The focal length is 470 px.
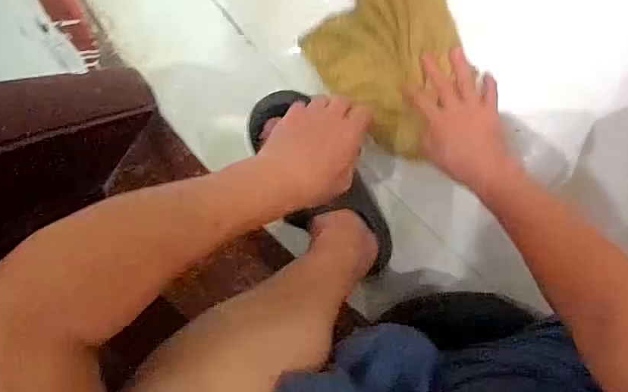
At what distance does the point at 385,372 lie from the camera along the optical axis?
364 millimetres

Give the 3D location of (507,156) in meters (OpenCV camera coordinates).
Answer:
(0.195, -0.038, 0.443)

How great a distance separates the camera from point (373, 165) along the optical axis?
583mm

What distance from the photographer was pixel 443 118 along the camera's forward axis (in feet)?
1.619

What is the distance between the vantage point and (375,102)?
0.539 m

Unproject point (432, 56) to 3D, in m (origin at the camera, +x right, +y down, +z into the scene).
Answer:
(0.136, -0.163, 0.513)

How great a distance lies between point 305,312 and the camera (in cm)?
40.5

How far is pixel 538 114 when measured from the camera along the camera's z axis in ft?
1.750

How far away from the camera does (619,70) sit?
477 mm

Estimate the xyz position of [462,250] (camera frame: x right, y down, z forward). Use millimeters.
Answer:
(191, 75, 592)

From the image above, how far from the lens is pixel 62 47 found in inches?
21.04

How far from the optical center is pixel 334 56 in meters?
0.536
